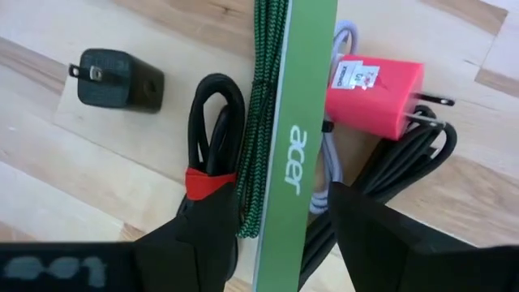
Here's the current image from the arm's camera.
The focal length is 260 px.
1. teleop here, will the black charger fit between the pads at 6cm open? Return JSON.
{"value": true}
2. Quick question, how long is the black charger (cm)? Return JSON.
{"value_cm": 5.4}
3. How far does the camera sit from the black charger (cm)? Return JSON.
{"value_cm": 14.3}
4. Find the depth of the upright green-edged Acer card. Give it in cm. Return JSON.
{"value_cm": 8.7}
